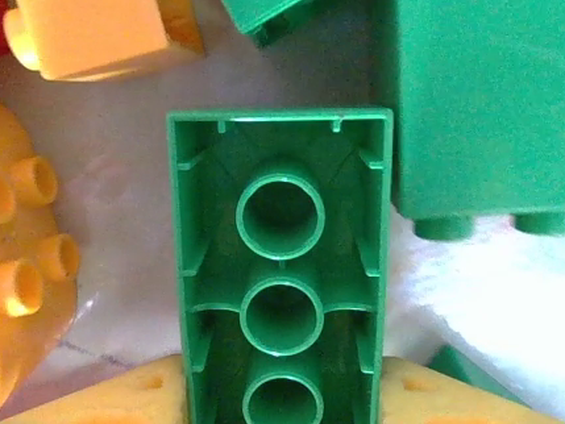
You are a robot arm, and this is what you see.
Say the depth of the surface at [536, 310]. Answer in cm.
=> 11.1
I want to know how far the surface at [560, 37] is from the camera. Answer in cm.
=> 6.9
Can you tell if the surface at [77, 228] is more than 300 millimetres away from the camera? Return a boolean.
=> false
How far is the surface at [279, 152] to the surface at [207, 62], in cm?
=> 2.8
